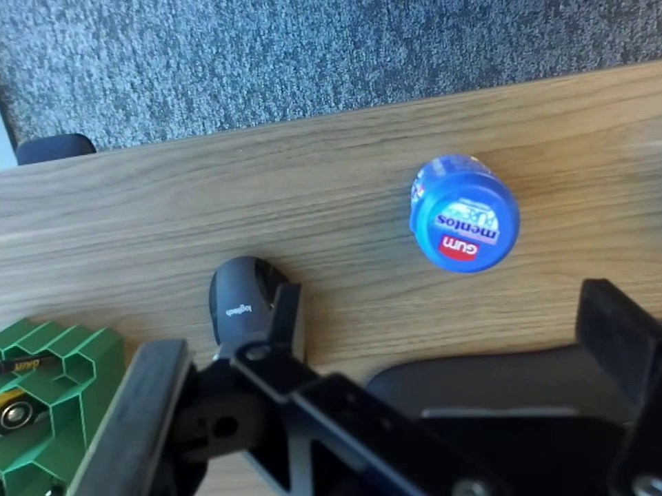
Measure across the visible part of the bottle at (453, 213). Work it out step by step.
True size ≈ 5.5 cm
Edges: (411, 213), (518, 213)
Apparent size = 518 − 411 = 107 px
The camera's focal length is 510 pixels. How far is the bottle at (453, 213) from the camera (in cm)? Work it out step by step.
Distance = focal length × true size ÷ apparent size = 510 × 5.5 ÷ 107 = 26.2 cm
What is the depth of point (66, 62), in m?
1.115
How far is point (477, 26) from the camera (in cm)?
99.2
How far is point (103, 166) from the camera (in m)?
0.387
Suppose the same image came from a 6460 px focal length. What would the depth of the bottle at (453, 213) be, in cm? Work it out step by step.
Distance = focal length × true size ÷ apparent size = 6460 × 5.5 ÷ 107 = 332.1 cm
